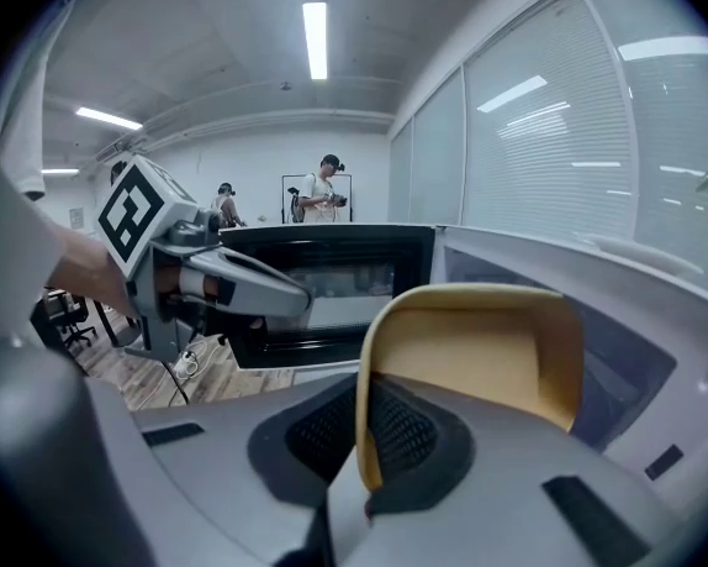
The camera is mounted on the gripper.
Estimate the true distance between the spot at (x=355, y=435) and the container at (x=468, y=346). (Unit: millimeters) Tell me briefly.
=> Straight line: 101 mm.
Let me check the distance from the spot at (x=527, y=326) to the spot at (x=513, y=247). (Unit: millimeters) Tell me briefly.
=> Looks like 70 mm.
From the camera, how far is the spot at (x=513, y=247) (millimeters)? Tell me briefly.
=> Maybe 127 mm.
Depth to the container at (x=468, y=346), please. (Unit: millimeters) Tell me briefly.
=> Roughly 123 mm.
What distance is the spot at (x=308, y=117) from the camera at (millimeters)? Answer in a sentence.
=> The depth is 2487 mm.
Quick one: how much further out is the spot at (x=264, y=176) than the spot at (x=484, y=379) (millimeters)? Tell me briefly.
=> 2759 mm behind.
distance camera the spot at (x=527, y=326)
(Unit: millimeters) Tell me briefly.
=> About 117 mm from the camera.
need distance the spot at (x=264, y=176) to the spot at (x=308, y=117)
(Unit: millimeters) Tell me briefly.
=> Around 1259 mm.
